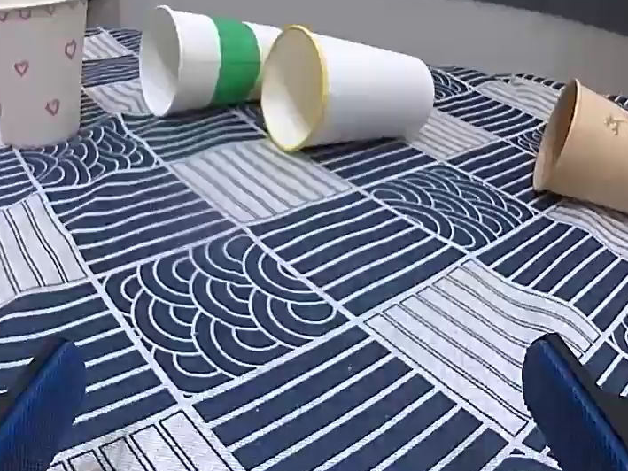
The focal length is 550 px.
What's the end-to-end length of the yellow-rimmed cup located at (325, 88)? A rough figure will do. The longest side of the yellow-rimmed cup located at (325, 88) is approximately 11 centimeters.
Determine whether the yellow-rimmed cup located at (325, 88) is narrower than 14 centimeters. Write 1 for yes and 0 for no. 1
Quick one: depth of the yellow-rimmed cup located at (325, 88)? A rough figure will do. The z-distance from the camera to the yellow-rimmed cup located at (325, 88) is 28 centimeters.
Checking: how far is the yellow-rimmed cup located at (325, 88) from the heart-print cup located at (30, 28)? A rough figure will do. The distance from the yellow-rimmed cup located at (325, 88) to the heart-print cup located at (30, 28) is 16 centimeters.
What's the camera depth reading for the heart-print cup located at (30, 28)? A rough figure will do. The scene depth at the heart-print cup located at (30, 28) is 26 centimeters.
